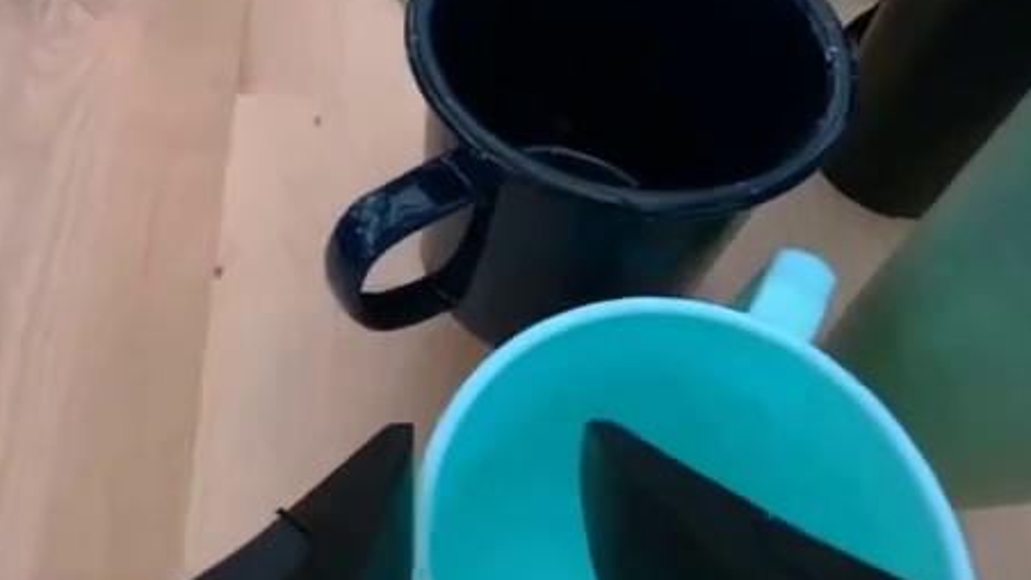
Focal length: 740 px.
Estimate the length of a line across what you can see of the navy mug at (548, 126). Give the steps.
Actual size ≈ 7.5 cm
Opposite edges: (418, 83), (767, 199)
Size in the image = √((767 − 418)² + (199 − 83)²) = 368 px
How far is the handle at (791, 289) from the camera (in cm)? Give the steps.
Actual size ≈ 1.5 cm
Opposite edges: (760, 274), (827, 308)
Size in the image = √((827 − 760)² + (308 − 274)²) = 75 px
Distance = focal length × actual size / size in the image = 740 × 1.5 / 75 = 14.8 cm
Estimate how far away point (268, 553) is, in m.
0.066
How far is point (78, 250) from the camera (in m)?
0.288
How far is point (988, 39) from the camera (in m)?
0.200
